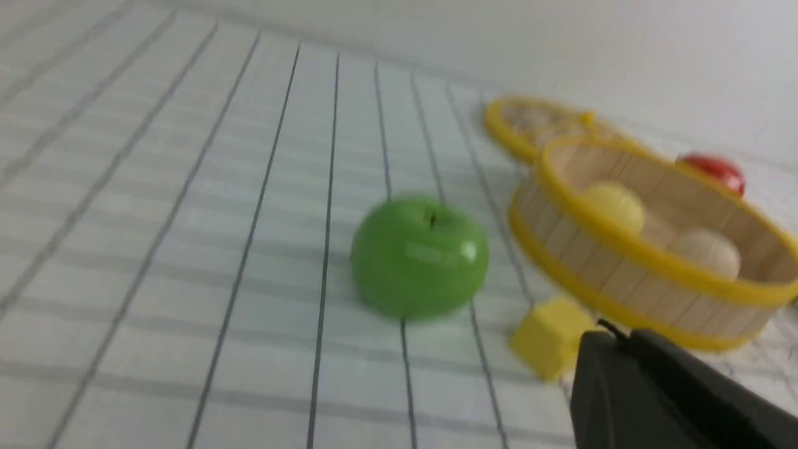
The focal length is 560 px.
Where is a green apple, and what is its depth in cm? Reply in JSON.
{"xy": [419, 245], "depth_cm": 29.4}
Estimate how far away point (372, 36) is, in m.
0.72
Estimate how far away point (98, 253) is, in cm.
30.7
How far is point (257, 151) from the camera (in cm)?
46.0
